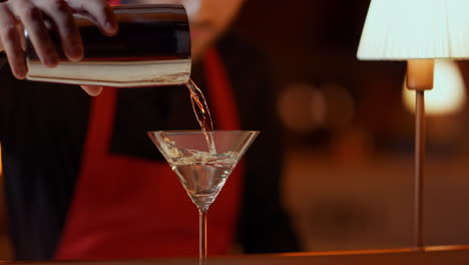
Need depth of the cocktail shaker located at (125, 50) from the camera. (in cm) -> 95.2 centimetres
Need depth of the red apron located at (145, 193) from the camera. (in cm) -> 169.5 centimetres
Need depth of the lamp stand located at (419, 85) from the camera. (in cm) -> 119.7 centimetres
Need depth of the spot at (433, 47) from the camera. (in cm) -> 114.4 centimetres
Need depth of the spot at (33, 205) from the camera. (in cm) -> 171.7 centimetres
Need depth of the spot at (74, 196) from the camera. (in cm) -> 167.9 centimetres
